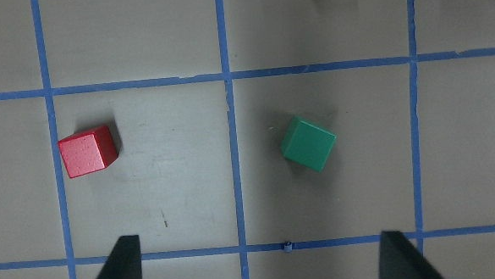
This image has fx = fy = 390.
> Suppose the red block at column 87, row 152 is dragged straight away from the green block at column 307, row 143. Which way does it move in the camera's view, left or right?
left
> Which appears later when sweeping across the photo from right to left, the red block at column 87, row 152 or the green block at column 307, row 143?
the red block
